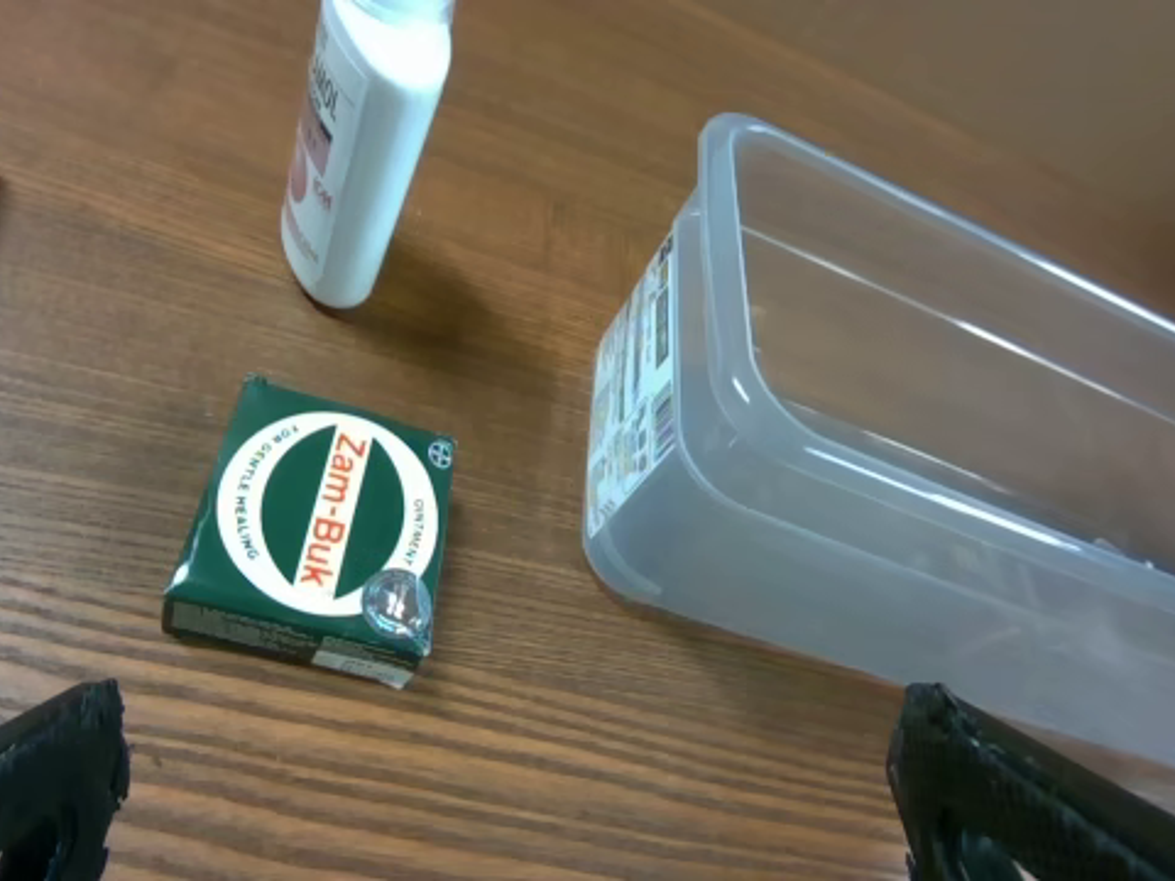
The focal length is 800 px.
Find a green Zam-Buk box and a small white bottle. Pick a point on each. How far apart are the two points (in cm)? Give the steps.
Green Zam-Buk box: pixel (307, 576), depth: about 18.8 cm
Small white bottle: pixel (324, 219), depth: about 24.1 cm
Offset across the image: about 10.0 cm
Depth offset = 24.1 - 18.8 = 5.3 cm
Distance = sqrt(offset across the image^2 + depth offset^2) = sqrt(10.0^2 + 5.3^2) = 11.3 cm
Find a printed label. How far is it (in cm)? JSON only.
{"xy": [627, 431], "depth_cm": 23.0}
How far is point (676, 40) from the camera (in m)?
0.504
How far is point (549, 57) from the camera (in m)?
0.426
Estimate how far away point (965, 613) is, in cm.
22.0
